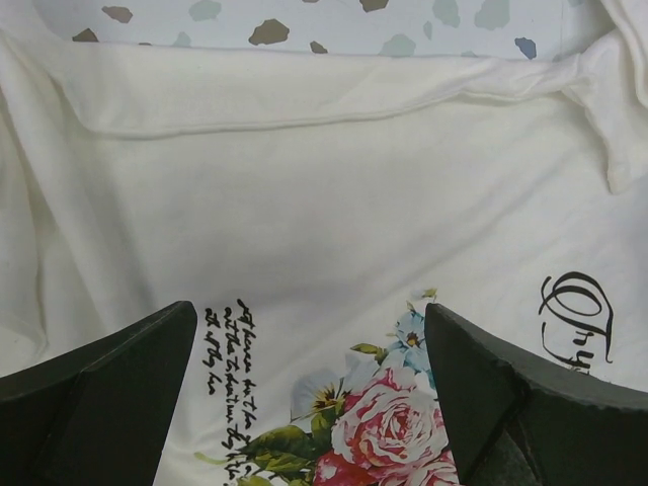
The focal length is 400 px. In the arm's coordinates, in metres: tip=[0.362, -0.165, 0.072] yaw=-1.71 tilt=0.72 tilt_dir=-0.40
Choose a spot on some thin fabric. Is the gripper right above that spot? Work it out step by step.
Thin fabric: pixel (307, 196)
Where the gripper would land: (287, 277)
Error right in the image ≈ 0.010 m
Error up in the image ≈ 0.041 m
Image right, in the arm's axes = (cos(yaw), sin(yaw)) = (cos(-1.71), sin(-1.71)) = (-0.139, -0.990)
Image up, in the arm's axes = (-sin(yaw), cos(yaw)) = (0.990, -0.139)
Move = error right * image right + error up * image up = 0.010 * (-0.139, -0.990) + 0.041 * (0.990, -0.139) = (0.039, -0.016) m
New position = tip + move = (0.362, -0.165) + (0.039, -0.016) = (0.401, -0.181) m
Distance to move = sqrt(0.039^2 + (-0.016)^2) = 0.042 m
Lined up (within 0.02 m)? 0.042 >= 0.02, so no
